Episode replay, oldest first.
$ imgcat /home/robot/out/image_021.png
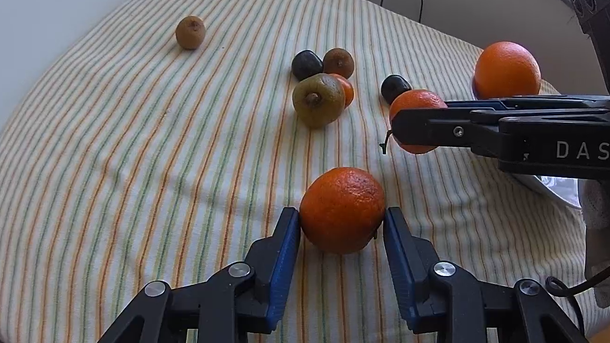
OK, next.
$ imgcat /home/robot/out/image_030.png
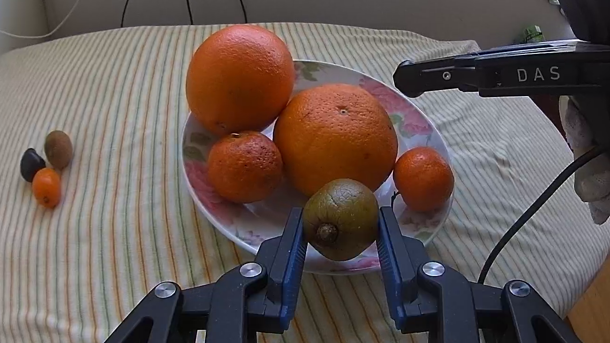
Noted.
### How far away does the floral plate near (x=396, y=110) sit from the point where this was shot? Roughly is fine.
23 cm

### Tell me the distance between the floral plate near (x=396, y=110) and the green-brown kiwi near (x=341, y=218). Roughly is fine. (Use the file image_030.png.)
14 cm

